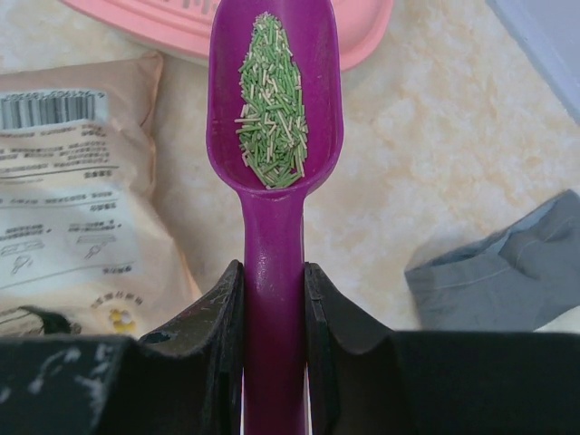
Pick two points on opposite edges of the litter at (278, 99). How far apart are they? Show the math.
Actual size ≈ 2.9 cm
Edges: (244, 104), (302, 96)
Size in pixels = sqrt((302 - 244)^2 + (104 - 96)^2) = 59 px
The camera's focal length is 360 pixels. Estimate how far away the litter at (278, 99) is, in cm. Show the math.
Depth = focal length * actual size / size in pixels = 360 * 2.9 / 59 = 17.7 cm
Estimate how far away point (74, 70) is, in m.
0.269
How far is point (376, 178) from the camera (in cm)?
36.8
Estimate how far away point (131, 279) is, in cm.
23.7
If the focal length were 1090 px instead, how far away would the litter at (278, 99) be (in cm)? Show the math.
Depth = focal length * actual size / size in pixels = 1090 * 2.9 / 59 = 53.6 cm
